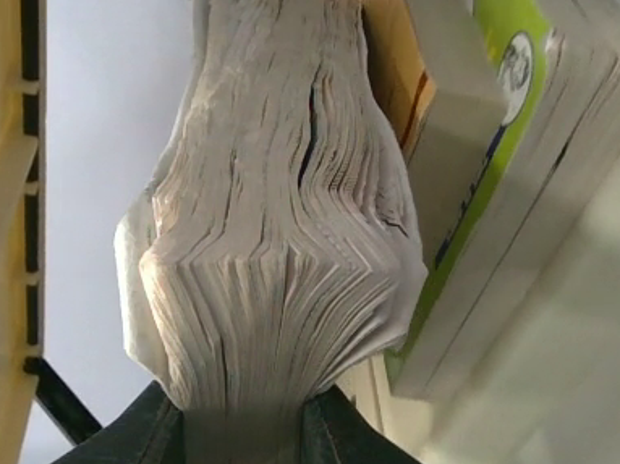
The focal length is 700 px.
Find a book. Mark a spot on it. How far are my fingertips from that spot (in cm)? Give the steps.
Where the fingertips would meet: pixel (244, 384), depth: about 14.9 cm
Book: pixel (269, 265), depth: about 11.1 cm
Ahead = object depth - fingertip depth = 11.1 - 14.9 = -3.8 cm
Right of the fingertips: about 0.5 cm
Down from the fingertips: about -2.3 cm
Total distance = sqrt(ahead^2 + right^2 + down^2) = sqrt((-3.8)^2 + 0.5^2 + (-2.3)^2) = 4.5 cm
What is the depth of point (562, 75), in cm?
15.5
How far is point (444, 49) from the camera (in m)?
0.19
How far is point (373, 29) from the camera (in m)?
0.22
